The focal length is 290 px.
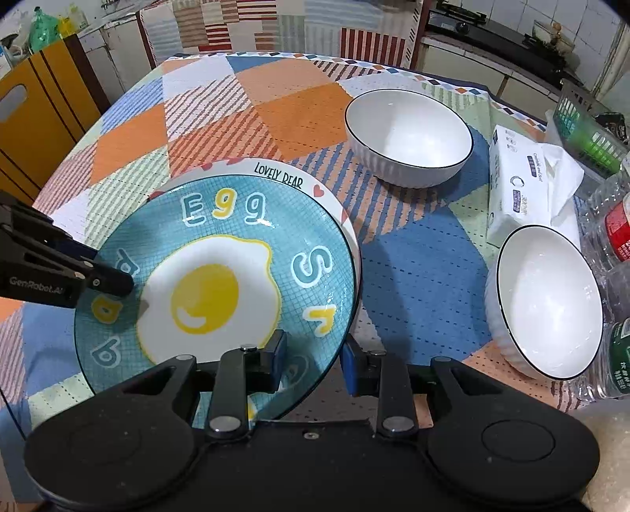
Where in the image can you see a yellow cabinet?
[36, 118]

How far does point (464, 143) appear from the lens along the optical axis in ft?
0.829

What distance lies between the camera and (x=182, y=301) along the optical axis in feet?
0.663

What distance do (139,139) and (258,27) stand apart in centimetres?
104.5

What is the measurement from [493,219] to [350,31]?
1.071m

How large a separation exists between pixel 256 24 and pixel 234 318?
130.8cm

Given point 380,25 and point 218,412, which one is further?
point 380,25

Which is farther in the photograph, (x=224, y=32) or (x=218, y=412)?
(x=224, y=32)

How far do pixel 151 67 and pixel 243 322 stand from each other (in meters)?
1.794

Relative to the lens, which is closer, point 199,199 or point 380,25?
point 199,199

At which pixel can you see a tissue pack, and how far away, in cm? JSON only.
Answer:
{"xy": [520, 185], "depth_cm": 22.7}

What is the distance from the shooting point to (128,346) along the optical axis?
176mm

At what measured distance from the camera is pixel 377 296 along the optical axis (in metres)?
0.237

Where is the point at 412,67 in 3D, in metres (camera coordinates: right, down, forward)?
(0.409, -0.824, 0.925)

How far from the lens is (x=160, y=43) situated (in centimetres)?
103.7

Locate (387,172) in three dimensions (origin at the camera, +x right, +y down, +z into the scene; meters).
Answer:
(0.068, -0.089, 0.244)

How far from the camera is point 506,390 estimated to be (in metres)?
0.063

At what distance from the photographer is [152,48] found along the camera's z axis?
107.1cm

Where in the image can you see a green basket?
[591,130]

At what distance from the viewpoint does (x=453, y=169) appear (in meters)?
0.234
